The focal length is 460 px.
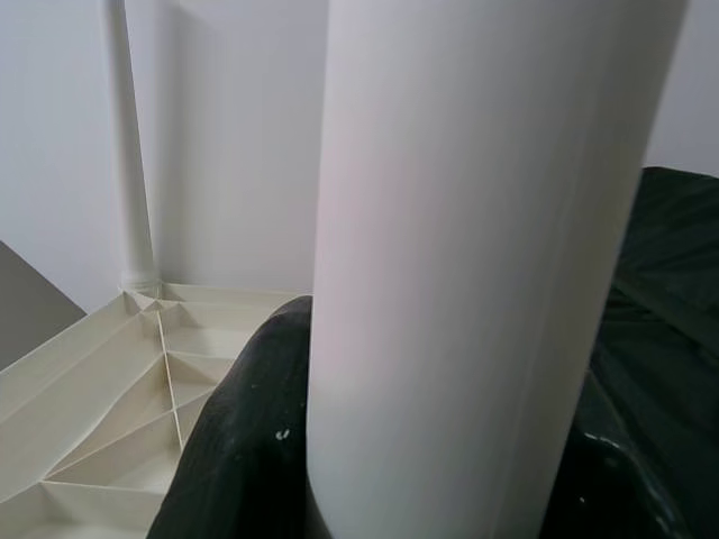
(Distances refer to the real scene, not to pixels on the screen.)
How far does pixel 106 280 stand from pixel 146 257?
0.236 ft

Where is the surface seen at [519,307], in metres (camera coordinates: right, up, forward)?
(0.021, -0.006, 0.059)

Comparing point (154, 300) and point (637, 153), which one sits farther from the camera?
point (154, 300)

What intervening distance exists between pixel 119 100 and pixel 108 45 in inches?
1.94

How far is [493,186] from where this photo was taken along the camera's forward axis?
0.180 feet

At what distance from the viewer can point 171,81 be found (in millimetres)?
492

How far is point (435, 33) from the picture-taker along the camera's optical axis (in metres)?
0.052

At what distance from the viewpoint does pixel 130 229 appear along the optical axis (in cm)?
51.8

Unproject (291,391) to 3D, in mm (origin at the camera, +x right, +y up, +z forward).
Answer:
(-9, -17, 60)

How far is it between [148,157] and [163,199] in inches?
1.93

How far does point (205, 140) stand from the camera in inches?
20.08

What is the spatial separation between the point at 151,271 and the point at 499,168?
554 millimetres

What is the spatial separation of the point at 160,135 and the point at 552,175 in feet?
1.755

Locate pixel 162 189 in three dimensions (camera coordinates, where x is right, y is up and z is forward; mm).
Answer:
(-229, 86, 527)

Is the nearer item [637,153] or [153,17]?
[637,153]

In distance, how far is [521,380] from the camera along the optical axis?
0.203 ft

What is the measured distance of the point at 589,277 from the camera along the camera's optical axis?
2.40 inches

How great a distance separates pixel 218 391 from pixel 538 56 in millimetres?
59

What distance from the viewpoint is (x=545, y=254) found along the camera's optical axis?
0.057 meters

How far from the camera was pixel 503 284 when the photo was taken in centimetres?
5.8

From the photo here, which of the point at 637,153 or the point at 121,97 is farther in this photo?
the point at 121,97
